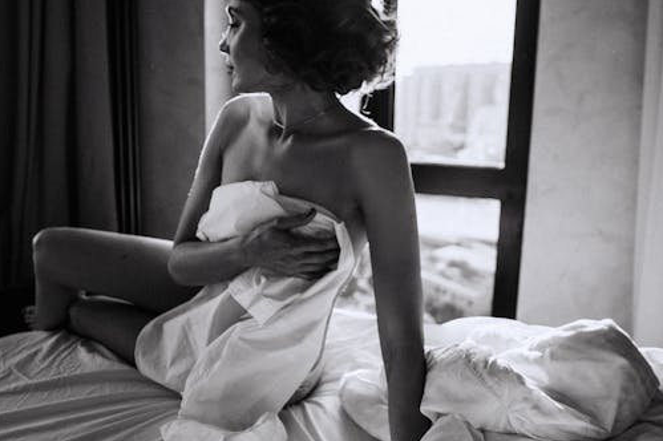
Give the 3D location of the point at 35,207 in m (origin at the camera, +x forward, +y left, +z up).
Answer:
(2.36, 1.15, 0.05)

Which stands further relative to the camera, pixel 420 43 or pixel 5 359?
pixel 420 43

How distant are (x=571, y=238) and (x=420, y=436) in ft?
3.28

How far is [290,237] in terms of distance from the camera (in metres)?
1.16

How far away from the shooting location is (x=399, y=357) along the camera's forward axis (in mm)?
1057

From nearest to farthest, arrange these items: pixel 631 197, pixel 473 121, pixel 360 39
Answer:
pixel 360 39
pixel 631 197
pixel 473 121

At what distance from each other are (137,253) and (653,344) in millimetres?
1337

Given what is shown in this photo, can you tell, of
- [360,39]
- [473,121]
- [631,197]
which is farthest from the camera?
[473,121]

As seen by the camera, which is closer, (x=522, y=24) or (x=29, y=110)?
(x=522, y=24)

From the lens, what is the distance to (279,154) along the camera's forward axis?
1270 millimetres

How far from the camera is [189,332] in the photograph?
1.31 m

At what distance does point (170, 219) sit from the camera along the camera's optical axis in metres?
2.29

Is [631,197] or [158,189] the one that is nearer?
[631,197]

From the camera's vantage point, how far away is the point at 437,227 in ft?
7.71

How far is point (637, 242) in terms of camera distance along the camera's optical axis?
171 cm

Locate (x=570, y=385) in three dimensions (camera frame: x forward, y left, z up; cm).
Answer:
(97, -35, -24)

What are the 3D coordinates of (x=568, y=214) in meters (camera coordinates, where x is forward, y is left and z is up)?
(1.82, -0.66, 0.02)

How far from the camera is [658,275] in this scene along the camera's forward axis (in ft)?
5.46

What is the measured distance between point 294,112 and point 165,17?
115 centimetres

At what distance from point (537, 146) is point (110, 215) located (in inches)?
58.7

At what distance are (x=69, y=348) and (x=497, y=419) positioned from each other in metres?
0.95

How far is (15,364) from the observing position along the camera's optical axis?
128 cm

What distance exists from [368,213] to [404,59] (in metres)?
1.12
